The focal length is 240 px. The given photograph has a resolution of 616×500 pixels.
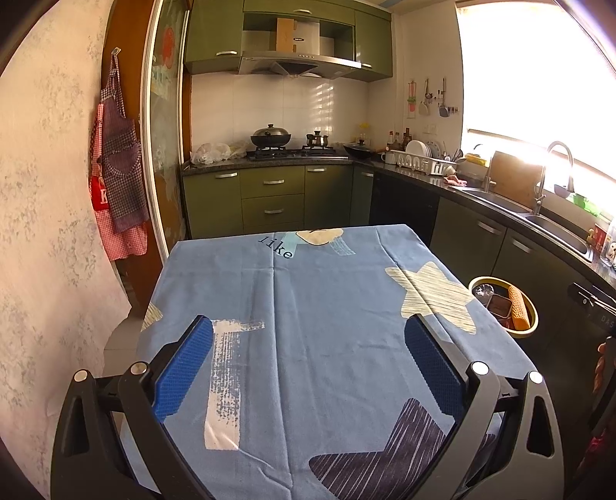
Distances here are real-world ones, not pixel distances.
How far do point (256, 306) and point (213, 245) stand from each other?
0.226 meters

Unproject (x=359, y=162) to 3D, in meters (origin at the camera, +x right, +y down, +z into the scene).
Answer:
(0.403, -0.672, 1.637)

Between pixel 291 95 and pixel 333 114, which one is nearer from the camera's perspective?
pixel 291 95

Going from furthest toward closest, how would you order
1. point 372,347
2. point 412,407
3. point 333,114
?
1. point 333,114
2. point 372,347
3. point 412,407

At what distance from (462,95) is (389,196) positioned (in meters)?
0.985

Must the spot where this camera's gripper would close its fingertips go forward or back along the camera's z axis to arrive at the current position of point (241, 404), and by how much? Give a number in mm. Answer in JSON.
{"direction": "forward", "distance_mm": 93}

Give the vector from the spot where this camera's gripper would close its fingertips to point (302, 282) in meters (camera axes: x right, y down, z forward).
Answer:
(-0.005, 0.019, 0.310)

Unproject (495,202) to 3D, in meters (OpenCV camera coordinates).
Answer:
(1.027, -0.276, 0.953)

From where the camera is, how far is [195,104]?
1.572 meters

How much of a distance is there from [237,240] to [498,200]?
132.1cm

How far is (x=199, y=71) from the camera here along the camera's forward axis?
1.376 metres

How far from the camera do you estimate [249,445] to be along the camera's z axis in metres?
0.178

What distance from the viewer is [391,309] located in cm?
37.2

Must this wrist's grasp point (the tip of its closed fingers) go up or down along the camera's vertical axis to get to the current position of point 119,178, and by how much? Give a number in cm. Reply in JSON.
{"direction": "up", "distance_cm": 36.7}

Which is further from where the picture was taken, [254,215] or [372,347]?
[254,215]

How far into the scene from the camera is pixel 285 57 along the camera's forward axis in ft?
4.122

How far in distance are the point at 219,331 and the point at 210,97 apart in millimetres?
2036

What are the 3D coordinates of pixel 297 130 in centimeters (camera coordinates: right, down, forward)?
(-7.7, -111.6, 195.5)

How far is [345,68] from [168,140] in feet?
4.703

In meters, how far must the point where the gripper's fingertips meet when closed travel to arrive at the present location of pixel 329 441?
0.171

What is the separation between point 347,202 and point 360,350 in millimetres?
1664

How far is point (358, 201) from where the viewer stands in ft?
5.746

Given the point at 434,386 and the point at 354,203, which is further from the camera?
the point at 354,203

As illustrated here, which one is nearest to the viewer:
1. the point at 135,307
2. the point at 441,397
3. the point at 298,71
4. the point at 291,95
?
the point at 441,397

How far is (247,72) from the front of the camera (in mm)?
1552

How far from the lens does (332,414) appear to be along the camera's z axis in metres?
0.216

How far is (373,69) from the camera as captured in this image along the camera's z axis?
1512 millimetres
